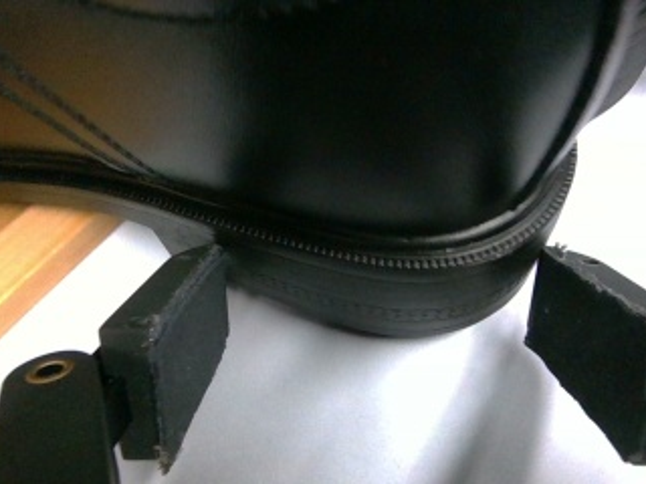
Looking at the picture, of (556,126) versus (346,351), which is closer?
(556,126)

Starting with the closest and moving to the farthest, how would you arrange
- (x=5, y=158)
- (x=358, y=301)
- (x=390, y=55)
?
(x=390, y=55)
(x=358, y=301)
(x=5, y=158)

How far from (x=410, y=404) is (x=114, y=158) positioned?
88mm

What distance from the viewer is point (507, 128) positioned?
0.206 feet

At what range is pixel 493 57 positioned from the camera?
0.200ft

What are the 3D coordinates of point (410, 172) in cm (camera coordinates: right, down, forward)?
(1.5, -1.1, 7.2)

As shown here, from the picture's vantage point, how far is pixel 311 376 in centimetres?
11.2

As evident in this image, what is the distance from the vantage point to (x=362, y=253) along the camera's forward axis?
0.265 ft

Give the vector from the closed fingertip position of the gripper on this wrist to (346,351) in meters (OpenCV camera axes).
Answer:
(-0.008, 0.021, 0.001)

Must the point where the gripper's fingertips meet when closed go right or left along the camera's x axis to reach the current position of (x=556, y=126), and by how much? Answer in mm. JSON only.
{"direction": "right", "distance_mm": 20}

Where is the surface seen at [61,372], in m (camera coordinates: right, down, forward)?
(-0.037, 0.019, 0.064)

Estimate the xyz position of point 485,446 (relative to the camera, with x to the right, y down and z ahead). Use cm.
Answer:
(3.8, 4.8, 10.0)

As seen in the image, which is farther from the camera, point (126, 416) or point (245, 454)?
point (245, 454)

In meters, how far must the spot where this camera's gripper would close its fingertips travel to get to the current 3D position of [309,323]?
0.024

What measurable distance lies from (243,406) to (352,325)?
0.111 ft

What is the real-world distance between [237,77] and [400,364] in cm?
7.8

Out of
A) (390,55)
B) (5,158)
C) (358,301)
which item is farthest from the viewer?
(5,158)

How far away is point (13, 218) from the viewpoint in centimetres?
13.7

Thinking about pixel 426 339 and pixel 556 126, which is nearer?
pixel 556 126

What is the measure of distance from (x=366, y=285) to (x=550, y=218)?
0.123 feet

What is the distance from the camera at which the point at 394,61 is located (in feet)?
0.208

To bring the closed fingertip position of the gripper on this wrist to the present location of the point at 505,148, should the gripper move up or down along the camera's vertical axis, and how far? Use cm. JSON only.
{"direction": "up", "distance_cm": 2.2}

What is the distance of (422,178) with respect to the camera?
69 millimetres

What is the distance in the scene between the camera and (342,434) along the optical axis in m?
0.105

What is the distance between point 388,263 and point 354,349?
43 millimetres

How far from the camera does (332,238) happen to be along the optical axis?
8.3cm

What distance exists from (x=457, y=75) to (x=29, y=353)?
128 mm
